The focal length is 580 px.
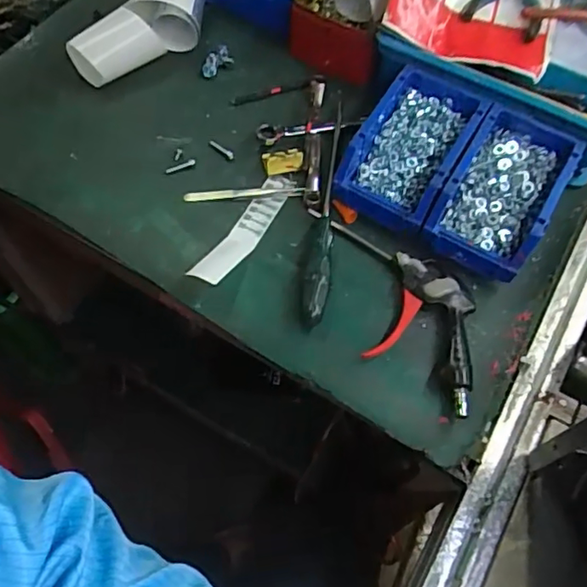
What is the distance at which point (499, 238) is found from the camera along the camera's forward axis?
22.67 inches

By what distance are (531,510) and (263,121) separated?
0.483 metres

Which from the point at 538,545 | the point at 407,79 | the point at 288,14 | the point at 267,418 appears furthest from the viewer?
the point at 267,418

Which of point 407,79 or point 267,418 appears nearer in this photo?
point 407,79

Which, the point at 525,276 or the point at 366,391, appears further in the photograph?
the point at 525,276

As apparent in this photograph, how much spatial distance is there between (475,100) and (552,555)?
44.2cm

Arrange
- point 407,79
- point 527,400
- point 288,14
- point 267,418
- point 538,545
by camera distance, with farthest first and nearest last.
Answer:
point 267,418, point 288,14, point 407,79, point 527,400, point 538,545

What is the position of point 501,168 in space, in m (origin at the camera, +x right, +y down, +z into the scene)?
(0.215, -0.130, 0.605)

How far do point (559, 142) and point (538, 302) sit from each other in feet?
0.560

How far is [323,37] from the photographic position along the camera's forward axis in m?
0.707

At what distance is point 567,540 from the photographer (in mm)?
488

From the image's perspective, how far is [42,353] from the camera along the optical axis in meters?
1.067

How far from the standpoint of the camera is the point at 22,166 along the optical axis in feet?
2.115

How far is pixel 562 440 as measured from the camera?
0.481 m

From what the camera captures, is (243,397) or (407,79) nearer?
(407,79)

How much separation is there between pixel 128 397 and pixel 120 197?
528 millimetres

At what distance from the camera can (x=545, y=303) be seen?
0.589 meters

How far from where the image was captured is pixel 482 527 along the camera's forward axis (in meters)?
0.505

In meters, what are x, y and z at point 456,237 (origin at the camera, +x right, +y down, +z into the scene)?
(0.162, -0.055, 0.580)

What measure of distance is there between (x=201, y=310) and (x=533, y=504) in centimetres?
34.4

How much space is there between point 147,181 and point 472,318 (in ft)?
1.220

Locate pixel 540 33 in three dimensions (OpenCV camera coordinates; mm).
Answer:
(283, -297, 669)

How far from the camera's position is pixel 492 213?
1.928 feet
